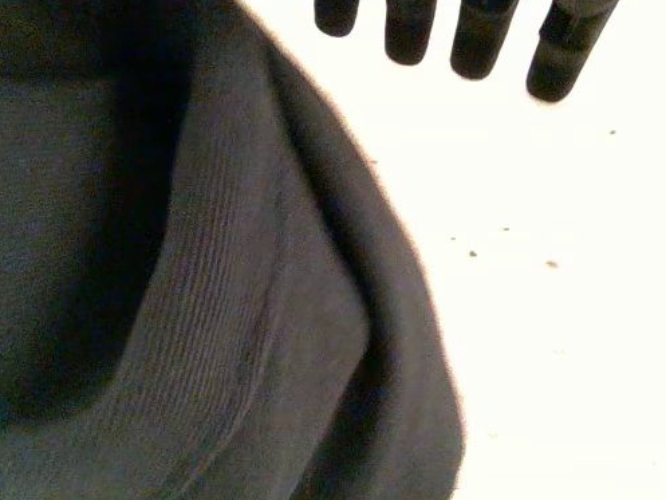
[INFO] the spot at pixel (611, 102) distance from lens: 52 centimeters
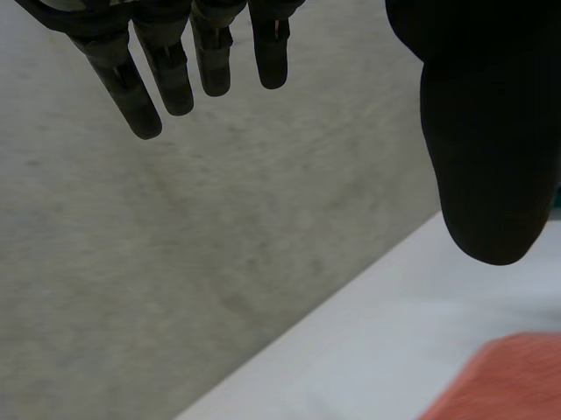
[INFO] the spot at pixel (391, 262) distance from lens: 71 centimeters
